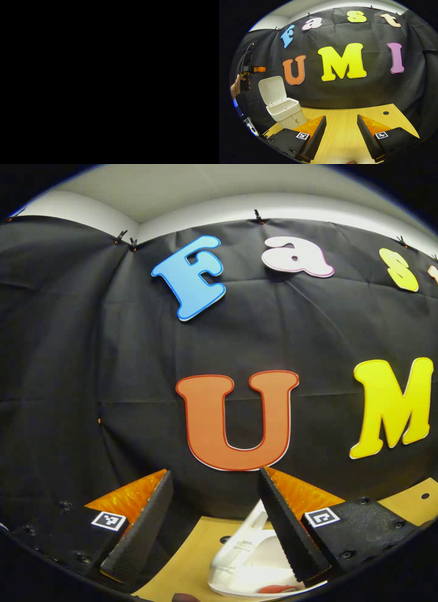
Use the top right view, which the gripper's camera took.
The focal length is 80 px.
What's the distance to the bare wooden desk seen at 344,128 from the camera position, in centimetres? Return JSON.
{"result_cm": 44.4}
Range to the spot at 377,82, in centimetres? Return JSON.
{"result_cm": 51.5}
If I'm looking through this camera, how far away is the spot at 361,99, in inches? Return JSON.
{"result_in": 23.9}
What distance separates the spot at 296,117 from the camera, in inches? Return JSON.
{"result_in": 14.5}
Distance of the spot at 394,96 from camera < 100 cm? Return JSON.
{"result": true}
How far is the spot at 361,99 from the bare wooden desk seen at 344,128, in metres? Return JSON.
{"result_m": 0.321}
